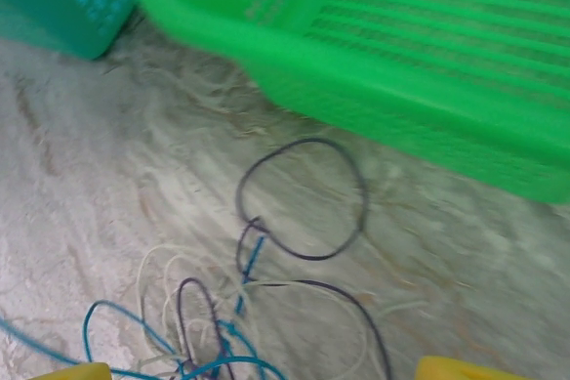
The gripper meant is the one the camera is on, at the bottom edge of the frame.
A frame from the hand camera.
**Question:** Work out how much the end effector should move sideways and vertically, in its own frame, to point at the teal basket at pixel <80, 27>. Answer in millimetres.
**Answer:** 125 millimetres to the left and 90 millimetres up.

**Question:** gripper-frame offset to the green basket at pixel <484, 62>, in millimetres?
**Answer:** 121 millimetres to the right, 69 millimetres up and 153 millimetres forward.

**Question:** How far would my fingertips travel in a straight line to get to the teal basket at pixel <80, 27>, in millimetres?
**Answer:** About 278 millimetres.

